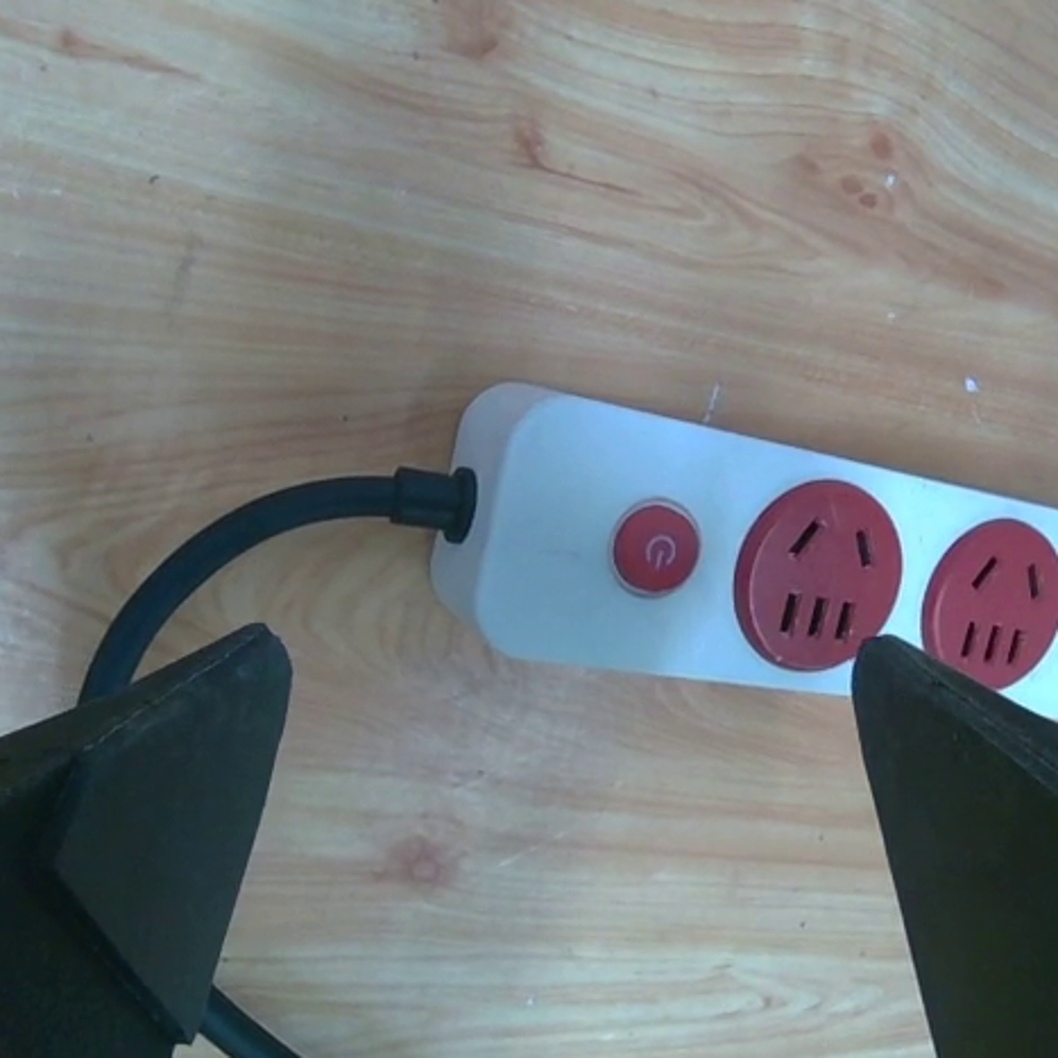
The depth of the round red switch near (655, 538) is 17.0 centimetres.
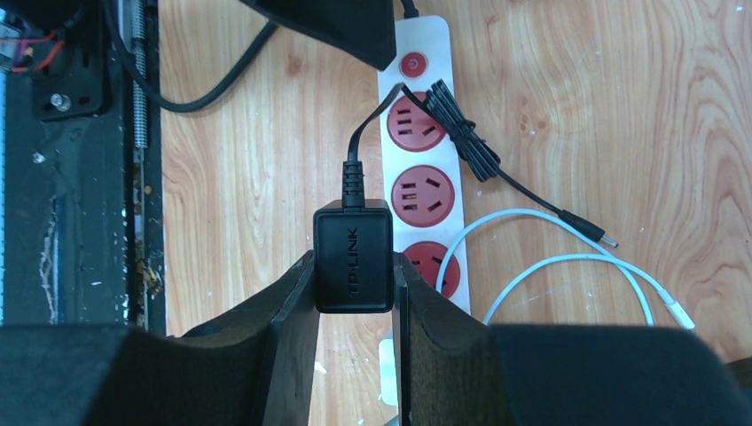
The depth of the black adapter plug near (353, 261) is 12.5 centimetres.
